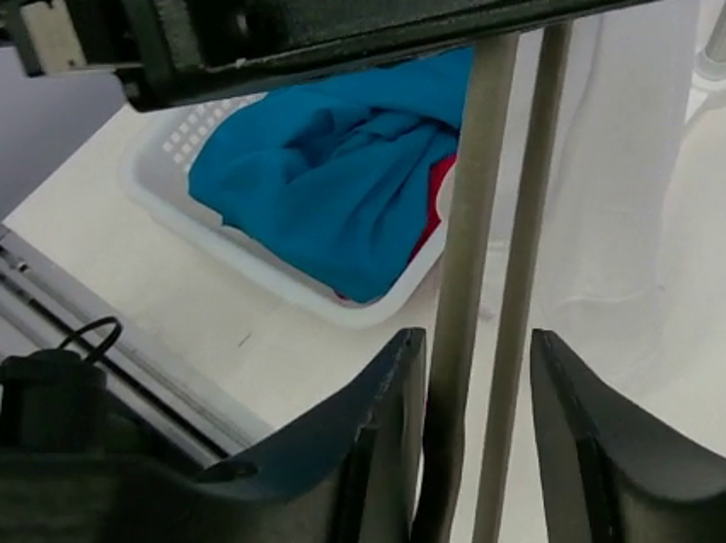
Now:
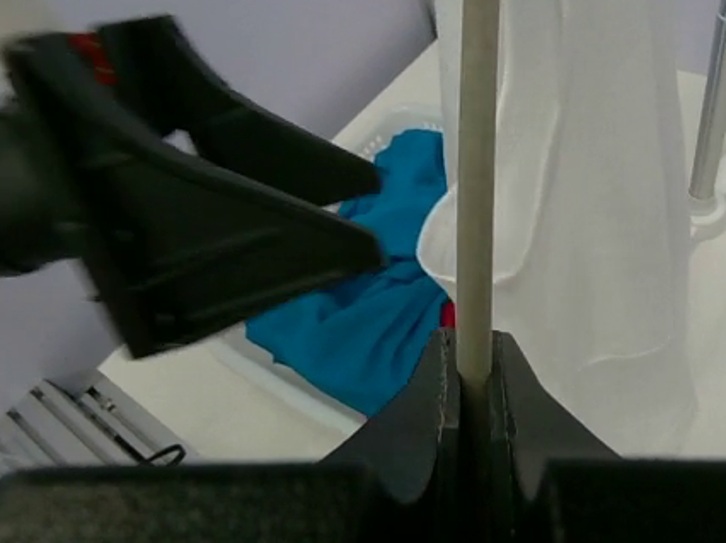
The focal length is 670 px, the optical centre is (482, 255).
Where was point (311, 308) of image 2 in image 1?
[274, 166]
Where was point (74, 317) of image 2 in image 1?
out of view
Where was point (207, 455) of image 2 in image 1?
[146, 328]
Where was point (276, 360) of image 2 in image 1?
[226, 222]
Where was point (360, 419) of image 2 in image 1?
[333, 299]
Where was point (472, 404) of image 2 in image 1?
on the gripper
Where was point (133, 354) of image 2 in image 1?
moved
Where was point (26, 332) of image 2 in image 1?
out of view
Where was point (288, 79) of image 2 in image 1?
out of view
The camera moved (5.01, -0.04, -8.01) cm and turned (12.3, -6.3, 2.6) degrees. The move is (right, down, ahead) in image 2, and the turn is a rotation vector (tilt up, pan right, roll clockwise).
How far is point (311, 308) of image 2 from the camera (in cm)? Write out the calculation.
Same point in image 1: (274, 166)
Lens distortion: small
Corrected for the turn = (274, 166) rotated by (-12.3, 6.3, -2.6) degrees = (353, 319)
Shift in x = 353 - 311 = 42 px
Pixels from centre = 353 - 482 = -129 px
Depth = (focal length * move right - pixels from centre * move ahead) / shift = (670 * 5.01 - (-129) * (-8.01)) / 42 = (3356.7 - 1033.29) / 42 = 2323.41 / 42 = 55.3 cm
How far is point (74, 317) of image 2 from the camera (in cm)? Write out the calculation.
Same point in image 1: out of view, so can't triangulate
Depth ~ 74.3 cm
